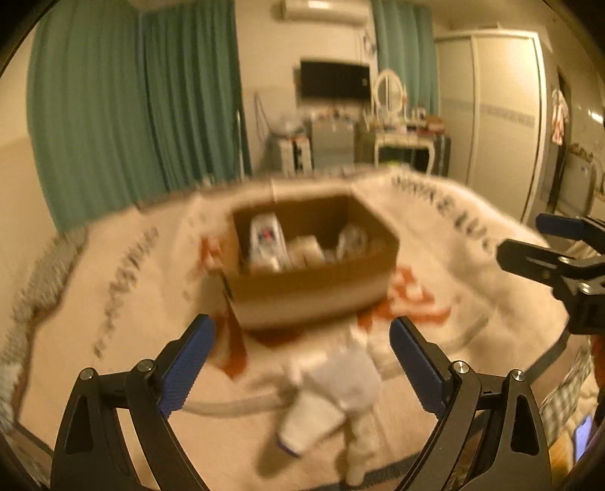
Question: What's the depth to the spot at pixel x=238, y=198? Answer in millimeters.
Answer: Approx. 627 mm

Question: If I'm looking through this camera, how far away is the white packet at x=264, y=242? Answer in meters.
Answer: Approx. 0.32 m

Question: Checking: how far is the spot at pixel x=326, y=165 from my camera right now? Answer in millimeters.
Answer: Approx. 1905 mm

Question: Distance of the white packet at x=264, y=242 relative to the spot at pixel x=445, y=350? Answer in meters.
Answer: Approx. 0.29 m

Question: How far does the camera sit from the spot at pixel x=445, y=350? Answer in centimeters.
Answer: Approx. 24 cm

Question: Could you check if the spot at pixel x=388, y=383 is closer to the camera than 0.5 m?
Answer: Yes

